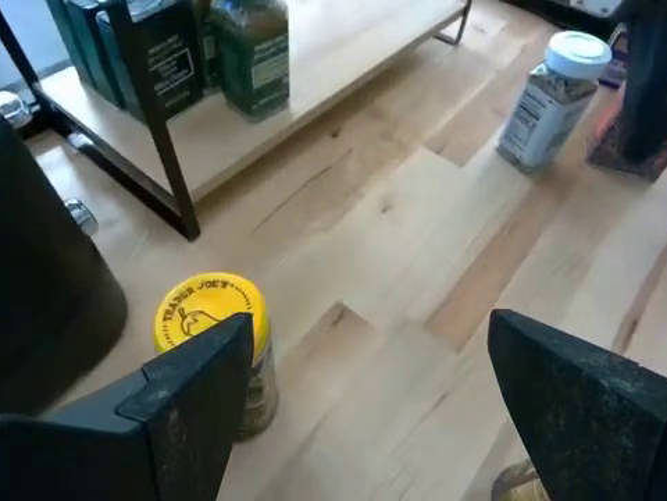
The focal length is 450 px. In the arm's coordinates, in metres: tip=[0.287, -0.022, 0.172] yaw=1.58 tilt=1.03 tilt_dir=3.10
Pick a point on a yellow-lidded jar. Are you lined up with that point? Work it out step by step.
Yellow-lidded jar: pixel (199, 301)
Going straight down, the gripper lands at: (318, 492)
Gap right in the picture ≈ -0.061 m
Gap up in the picture ≈ 0.055 m
Picture right, in the arm's axes = (cos(yaw), sin(yaw)) = (cos(1.58), sin(1.58)) = (-0.009, 1.000)
Picture up, in the arm's axes = (-sin(yaw), cos(yaw)) = (-1.000, -0.009)
Move = gap right × picture right + gap up × picture up = -0.061 × (-0.009, 1.000) + 0.055 × (-1.000, -0.009) = (-0.054, -0.061) m
Target = tip + move = (0.287, -0.022) + (-0.054, -0.061) = (0.233, -0.083) m
Length of the move = √((-0.054)² + (-0.061)²) = 0.081 m
Lined up (within 0.02 m)? 0.081 ≥ 0.02, so no
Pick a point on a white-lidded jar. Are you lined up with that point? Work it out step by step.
White-lidded jar: pixel (555, 95)
Going straight down, the gripper lands at: (318, 492)
Gap right in the picture ≈ 0.175 m
Gap up in the picture ≈ 0.260 m
Picture right, in the arm's axes = (cos(yaw), sin(yaw)) = (cos(1.58), sin(1.58)) = (-0.009, 1.000)
Picture up, in the arm's axes = (-sin(yaw), cos(yaw)) = (-1.000, -0.009)
Move = gap right × picture right + gap up × picture up = 0.175 × (-0.009, 1.000) + 0.260 × (-1.000, -0.009) = (-0.262, 0.173) m
Target = tip + move = (0.287, -0.022) + (-0.262, 0.173) = (0.025, 0.151) m
Length of the move = √((-0.262)² + 0.173²) = 0.314 m
Lined up (within 0.02 m)? 0.314 ≥ 0.02, so no
